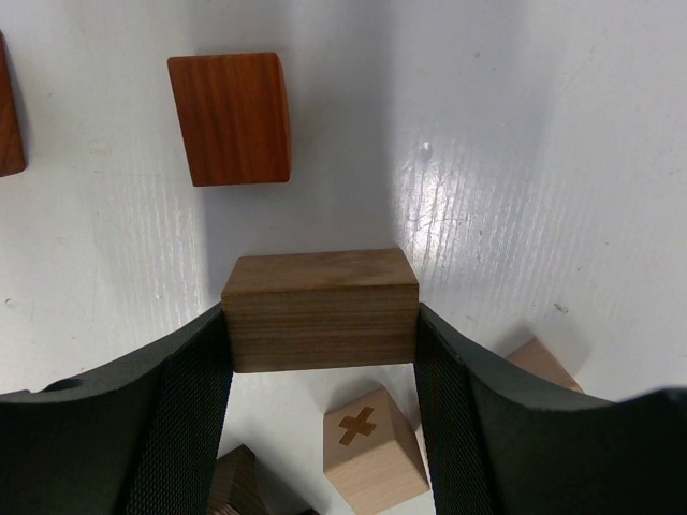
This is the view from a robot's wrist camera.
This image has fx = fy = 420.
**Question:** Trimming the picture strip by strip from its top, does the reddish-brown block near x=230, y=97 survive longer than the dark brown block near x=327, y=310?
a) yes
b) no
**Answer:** b) no

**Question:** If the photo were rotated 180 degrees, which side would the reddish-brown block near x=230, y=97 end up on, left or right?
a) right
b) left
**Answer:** a) right

